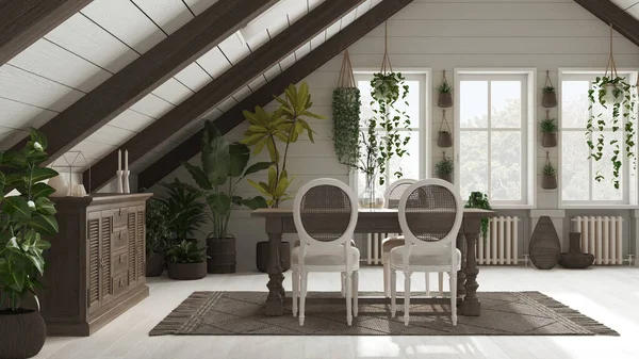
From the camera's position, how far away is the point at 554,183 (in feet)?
27.4

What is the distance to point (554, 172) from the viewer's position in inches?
330

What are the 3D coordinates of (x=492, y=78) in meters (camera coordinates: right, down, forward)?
(2.02, -1.18, 8.62)

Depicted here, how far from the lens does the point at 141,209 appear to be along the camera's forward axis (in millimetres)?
6191

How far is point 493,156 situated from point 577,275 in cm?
171

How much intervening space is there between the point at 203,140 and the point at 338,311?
9.31 ft

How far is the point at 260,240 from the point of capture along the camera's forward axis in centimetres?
841

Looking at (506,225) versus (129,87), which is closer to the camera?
(129,87)

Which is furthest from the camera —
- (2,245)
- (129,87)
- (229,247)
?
(229,247)

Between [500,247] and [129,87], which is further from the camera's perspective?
[500,247]

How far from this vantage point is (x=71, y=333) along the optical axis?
466 cm

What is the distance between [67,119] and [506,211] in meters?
5.45

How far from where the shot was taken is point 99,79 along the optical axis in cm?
455

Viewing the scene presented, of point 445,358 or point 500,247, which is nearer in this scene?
point 445,358

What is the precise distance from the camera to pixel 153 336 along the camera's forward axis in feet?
15.3

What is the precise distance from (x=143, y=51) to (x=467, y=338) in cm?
271

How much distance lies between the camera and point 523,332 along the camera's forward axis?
4.76 meters

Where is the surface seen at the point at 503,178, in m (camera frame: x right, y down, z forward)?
(2.14, -0.01, 8.61)

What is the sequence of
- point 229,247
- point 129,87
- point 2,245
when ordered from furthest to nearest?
point 229,247 > point 129,87 > point 2,245

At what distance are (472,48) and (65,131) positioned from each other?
5.25 m

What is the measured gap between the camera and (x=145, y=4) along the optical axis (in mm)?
3930

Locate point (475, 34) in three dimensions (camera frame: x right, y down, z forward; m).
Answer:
(1.79, -1.66, 8.47)

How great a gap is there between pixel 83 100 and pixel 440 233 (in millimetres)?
2476
